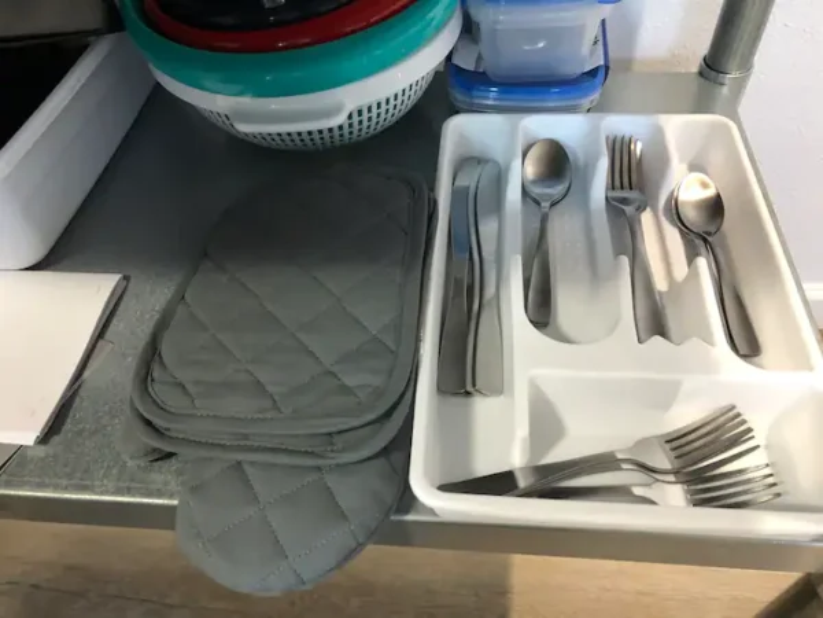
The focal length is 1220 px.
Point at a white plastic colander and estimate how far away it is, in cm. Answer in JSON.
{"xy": [325, 106], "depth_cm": 93.1}
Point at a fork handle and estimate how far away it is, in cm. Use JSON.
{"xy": [534, 475], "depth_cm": 81.8}
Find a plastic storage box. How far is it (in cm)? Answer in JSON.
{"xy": [528, 92], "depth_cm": 103.2}
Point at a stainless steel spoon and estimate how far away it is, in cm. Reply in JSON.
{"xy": [546, 195], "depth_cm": 100.2}
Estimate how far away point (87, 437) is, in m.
0.86
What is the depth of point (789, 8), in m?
1.22
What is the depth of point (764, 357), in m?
0.88
